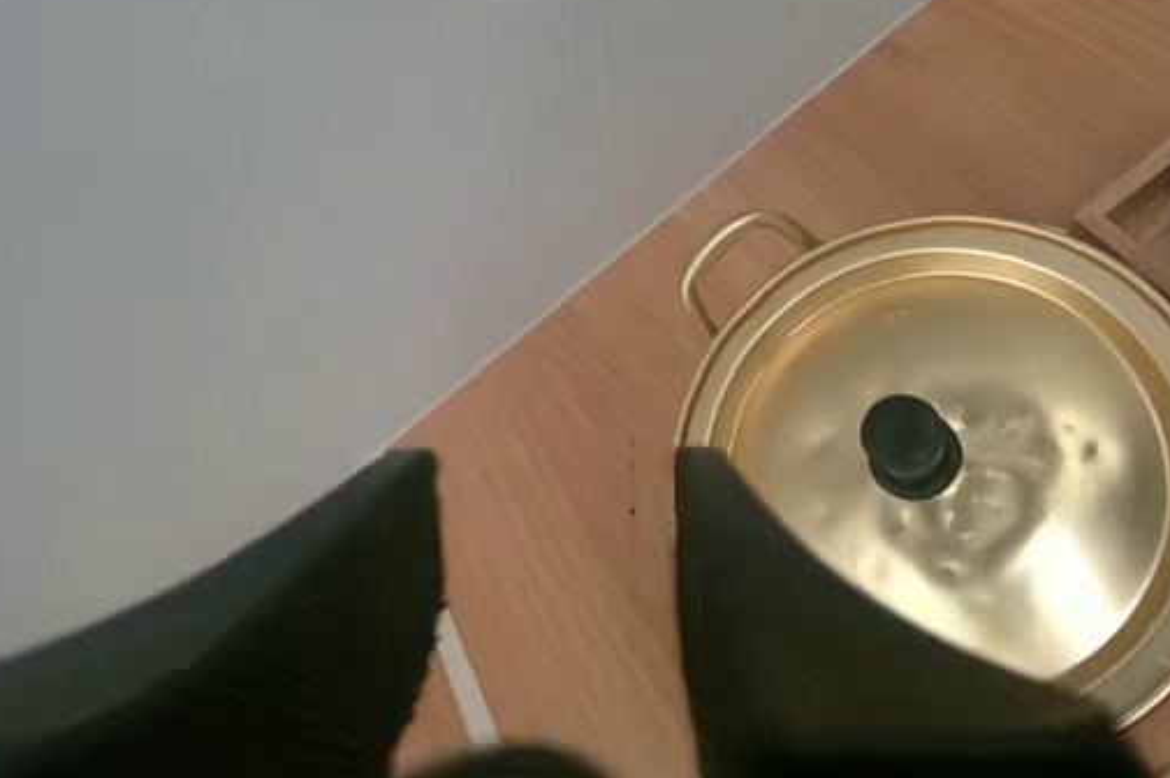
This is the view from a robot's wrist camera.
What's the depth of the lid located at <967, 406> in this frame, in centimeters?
about 27.8cm
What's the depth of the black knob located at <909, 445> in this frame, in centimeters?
about 25.4cm
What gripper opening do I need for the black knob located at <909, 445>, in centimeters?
about 2.7cm
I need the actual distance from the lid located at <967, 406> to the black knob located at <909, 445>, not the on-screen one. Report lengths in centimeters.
about 3.5cm
